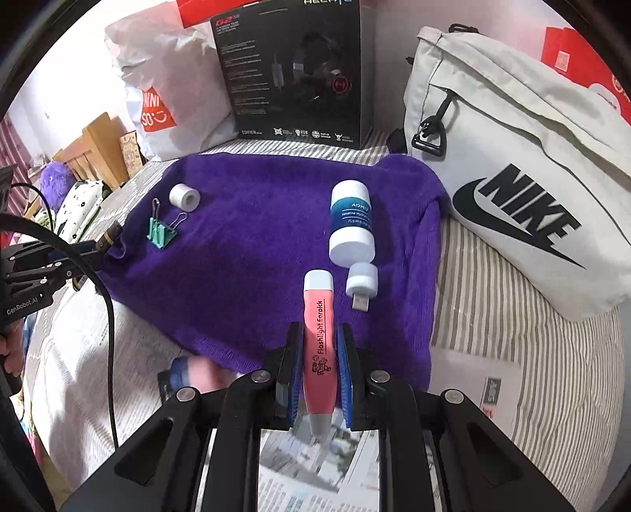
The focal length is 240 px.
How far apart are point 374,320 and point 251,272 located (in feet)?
0.363

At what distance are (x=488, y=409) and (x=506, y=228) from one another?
0.498ft

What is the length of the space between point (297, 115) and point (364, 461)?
1.281 ft

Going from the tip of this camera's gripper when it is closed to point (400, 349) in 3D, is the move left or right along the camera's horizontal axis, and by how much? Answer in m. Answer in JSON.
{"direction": "right", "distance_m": 0.053}

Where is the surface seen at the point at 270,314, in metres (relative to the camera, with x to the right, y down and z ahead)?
(-0.039, 0.036, 0.183)

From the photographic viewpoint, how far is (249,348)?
0.554 ft

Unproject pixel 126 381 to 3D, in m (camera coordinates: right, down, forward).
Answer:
(-0.182, 0.107, 0.155)

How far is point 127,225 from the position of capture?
22.2 cm

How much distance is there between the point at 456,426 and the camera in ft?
0.162

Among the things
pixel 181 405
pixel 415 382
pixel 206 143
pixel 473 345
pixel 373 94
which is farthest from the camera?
pixel 206 143

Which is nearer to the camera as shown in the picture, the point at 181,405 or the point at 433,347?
the point at 181,405

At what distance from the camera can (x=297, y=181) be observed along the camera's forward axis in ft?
0.828

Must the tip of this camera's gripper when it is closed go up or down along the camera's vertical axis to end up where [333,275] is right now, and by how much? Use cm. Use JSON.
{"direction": "up", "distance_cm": 3.1}

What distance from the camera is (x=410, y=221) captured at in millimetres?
209

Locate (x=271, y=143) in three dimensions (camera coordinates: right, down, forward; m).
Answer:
(-0.078, -0.198, 0.344)

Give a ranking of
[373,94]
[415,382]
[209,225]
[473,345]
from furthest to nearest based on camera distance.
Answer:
[373,94], [209,225], [473,345], [415,382]

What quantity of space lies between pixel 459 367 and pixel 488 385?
1.16 inches

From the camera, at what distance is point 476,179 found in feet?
0.554

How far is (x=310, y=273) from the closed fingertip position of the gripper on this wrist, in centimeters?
3.5

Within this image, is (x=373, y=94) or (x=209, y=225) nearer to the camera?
(x=209, y=225)

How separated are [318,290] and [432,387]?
0.352 feet

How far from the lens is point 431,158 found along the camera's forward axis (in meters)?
0.199

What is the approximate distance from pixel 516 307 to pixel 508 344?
40 millimetres

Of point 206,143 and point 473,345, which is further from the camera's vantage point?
point 206,143

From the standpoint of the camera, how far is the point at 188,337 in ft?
0.467

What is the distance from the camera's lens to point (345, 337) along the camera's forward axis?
0.102 metres

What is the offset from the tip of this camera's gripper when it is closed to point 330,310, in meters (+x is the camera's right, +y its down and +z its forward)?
(0.004, -0.014, -0.006)
